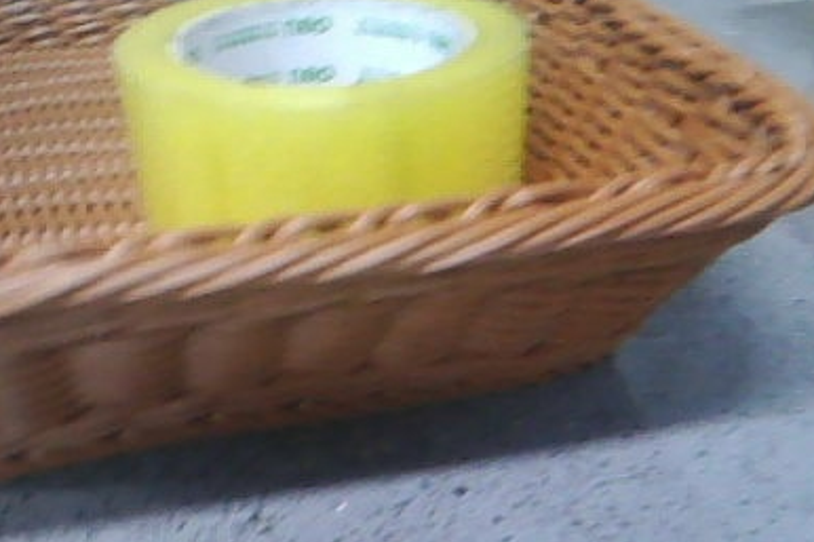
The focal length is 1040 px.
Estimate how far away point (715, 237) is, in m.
0.209
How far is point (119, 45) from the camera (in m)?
0.279
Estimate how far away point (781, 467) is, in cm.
23.3
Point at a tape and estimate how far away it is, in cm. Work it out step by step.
Pixel: (275, 98)
Endpoints: (128, 119), (525, 71)
Size in pixels = sqrt((525 - 128)^2 + (119 - 71)^2) = 400 px
Real size ≈ 10.2 cm
Depth = focal length * real size / size in pixels = 1040 * 10.2 / 400 = 26.5 cm
